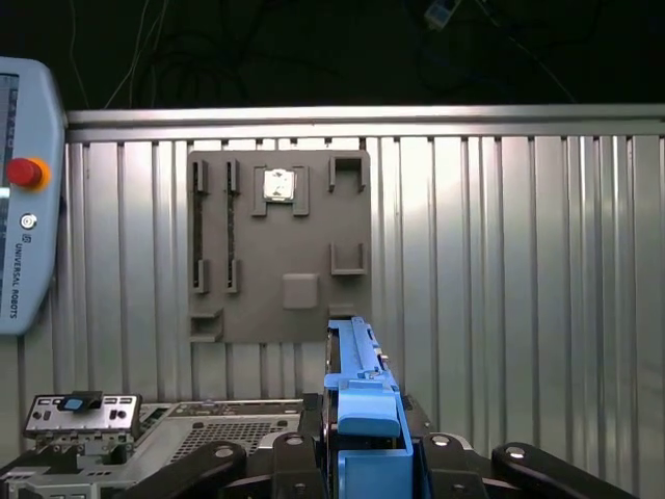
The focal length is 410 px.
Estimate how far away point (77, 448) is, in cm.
34.4
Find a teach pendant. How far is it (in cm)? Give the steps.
Position in the image: (22, 199)
Opposite edges: (33, 60), (33, 321)
Span in the image = 321 - 60 = 261 px
Physical span ≈ 27.9 cm
Distance = focal length · physical span / span in the image = 410 · 27.9 / 261 = 43.8 cm
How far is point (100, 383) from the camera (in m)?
0.471
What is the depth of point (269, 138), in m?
0.475
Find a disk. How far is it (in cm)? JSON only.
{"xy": [358, 400], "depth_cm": 12.5}
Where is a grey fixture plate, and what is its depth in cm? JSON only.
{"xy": [278, 250], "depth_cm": 46.5}
